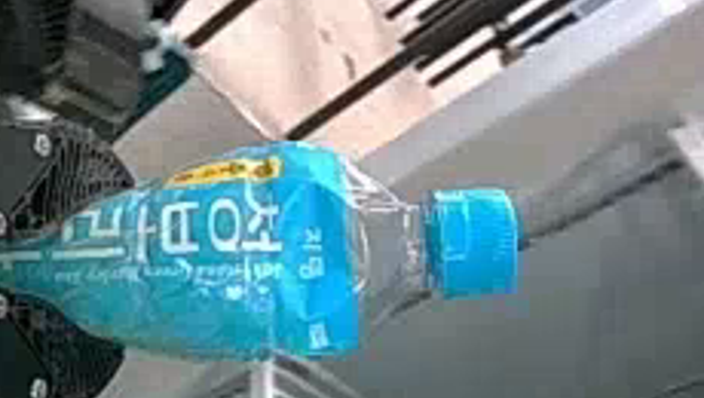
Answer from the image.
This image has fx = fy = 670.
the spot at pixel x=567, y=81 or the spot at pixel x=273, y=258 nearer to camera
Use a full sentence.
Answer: For the spot at pixel x=567, y=81 versus the spot at pixel x=273, y=258, closer to the camera is the spot at pixel x=273, y=258.
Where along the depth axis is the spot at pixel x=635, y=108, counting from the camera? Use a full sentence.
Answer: The camera sees the spot at pixel x=635, y=108 at a depth of 14.1 in.
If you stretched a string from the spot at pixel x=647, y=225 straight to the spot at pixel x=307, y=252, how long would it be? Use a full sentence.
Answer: The real-world distance between the spot at pixel x=647, y=225 and the spot at pixel x=307, y=252 is approximately 14.0 in.
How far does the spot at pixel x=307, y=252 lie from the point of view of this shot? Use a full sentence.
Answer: In camera coordinates, the spot at pixel x=307, y=252 has a depth of 5.0 in.
